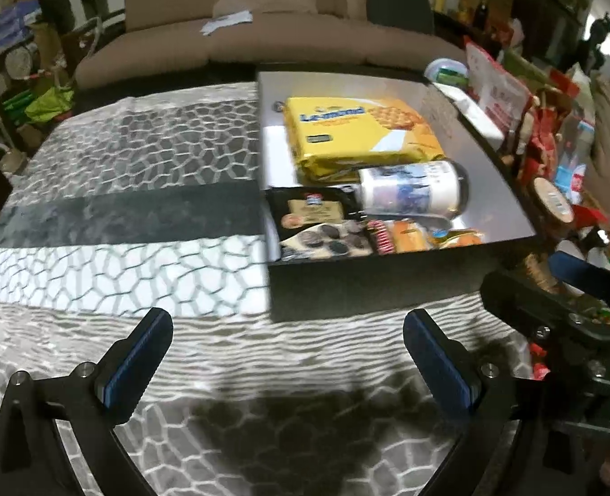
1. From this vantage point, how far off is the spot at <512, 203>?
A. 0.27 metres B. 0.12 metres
A
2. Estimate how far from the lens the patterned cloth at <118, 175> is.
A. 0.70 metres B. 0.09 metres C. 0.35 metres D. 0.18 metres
C
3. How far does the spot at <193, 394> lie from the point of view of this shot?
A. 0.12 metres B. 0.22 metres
B
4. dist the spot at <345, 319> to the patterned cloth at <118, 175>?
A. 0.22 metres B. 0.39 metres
B
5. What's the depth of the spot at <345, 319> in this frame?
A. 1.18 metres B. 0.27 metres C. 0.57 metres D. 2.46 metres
B
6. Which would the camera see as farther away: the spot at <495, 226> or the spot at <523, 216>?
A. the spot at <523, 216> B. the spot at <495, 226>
B
